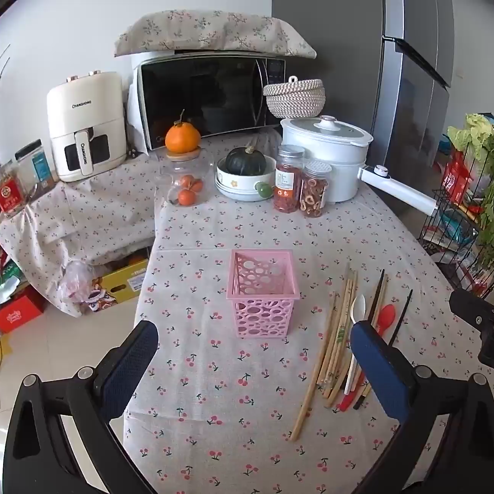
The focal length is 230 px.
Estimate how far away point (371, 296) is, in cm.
35.9
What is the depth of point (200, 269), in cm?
40.0
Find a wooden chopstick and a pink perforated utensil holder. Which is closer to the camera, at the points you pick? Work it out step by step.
Wooden chopstick: pixel (333, 301), depth ≈ 35.1 cm
Pink perforated utensil holder: pixel (257, 309), depth ≈ 26.4 cm
Comparison: 26.4 < 35.1
Closer: pink perforated utensil holder
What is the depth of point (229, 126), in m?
0.629
